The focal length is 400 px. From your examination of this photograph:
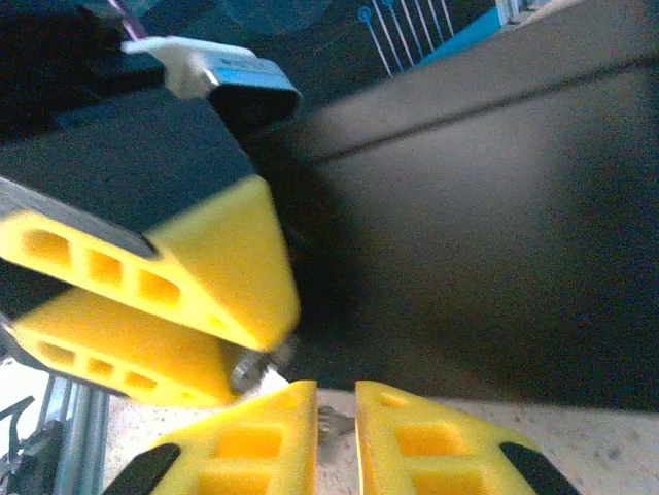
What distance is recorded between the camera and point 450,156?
0.10m

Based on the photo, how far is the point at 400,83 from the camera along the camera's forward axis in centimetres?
9.4

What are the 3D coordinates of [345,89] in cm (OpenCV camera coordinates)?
(2.0, -22.7, 56.4)

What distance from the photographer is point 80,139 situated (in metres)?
0.08

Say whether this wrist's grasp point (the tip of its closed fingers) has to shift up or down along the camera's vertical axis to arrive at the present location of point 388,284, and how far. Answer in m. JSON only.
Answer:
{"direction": "up", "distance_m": 0.025}

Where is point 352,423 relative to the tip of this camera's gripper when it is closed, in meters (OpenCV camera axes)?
(0.012, 0.071, 0.155)

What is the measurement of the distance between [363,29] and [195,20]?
0.707 ft

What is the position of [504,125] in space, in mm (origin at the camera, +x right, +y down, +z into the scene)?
(38, -28, 89)

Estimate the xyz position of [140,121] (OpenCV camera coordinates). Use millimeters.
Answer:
(-42, -29, 89)

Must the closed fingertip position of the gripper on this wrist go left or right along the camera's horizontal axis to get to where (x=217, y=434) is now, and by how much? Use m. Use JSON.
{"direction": "left", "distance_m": 0.021}

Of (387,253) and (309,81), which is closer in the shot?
(387,253)

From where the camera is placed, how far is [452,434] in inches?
2.72

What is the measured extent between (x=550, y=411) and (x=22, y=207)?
228 mm

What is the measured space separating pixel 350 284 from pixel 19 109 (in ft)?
0.32

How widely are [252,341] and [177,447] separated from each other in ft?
0.11

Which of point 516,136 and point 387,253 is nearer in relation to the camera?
point 516,136

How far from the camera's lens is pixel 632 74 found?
75 millimetres

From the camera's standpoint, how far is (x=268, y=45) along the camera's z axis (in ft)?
1.64

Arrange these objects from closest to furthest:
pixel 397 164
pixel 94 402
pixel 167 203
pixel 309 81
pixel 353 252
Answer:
pixel 167 203
pixel 397 164
pixel 353 252
pixel 94 402
pixel 309 81

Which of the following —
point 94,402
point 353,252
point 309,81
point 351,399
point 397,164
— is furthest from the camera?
point 309,81

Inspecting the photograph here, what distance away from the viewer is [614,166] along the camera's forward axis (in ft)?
0.27

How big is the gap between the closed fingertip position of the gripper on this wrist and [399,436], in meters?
0.03

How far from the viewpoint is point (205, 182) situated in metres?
0.09

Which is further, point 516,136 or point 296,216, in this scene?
point 296,216

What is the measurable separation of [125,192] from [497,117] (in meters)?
0.08

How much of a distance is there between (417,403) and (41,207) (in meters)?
0.08

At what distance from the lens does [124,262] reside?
7.9 cm
